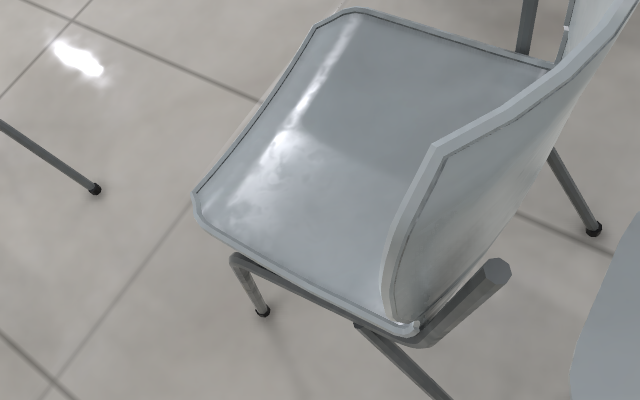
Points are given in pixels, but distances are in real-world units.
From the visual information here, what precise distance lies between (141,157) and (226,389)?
65.0 cm

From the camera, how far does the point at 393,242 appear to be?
355 mm

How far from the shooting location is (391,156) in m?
0.788

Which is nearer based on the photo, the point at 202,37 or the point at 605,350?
the point at 605,350

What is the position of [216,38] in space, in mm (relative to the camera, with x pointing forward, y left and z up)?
(1615, 291, 454)

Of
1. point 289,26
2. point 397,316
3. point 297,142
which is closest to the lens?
point 397,316

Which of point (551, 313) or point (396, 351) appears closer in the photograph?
point (396, 351)

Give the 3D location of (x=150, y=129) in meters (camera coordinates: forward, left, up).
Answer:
(1.514, 0.447, 0.186)

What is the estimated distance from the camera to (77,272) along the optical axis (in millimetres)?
1358

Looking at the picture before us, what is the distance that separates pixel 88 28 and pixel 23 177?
52.7cm

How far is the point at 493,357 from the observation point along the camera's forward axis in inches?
41.36

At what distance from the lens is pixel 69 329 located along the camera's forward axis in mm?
1291

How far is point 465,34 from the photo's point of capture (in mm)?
1411

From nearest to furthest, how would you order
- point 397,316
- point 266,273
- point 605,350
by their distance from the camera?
point 605,350 < point 397,316 < point 266,273

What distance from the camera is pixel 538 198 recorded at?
1.171 meters

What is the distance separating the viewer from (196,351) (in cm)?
119.4

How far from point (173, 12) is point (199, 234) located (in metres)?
0.761

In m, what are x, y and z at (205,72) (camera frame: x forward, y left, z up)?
(1.563, 0.312, 0.347)

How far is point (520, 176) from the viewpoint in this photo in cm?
44.0

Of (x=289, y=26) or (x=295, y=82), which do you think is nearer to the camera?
(x=295, y=82)

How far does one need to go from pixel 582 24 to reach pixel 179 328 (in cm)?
96.6

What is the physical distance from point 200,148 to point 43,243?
452mm

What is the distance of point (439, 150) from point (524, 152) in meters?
0.073
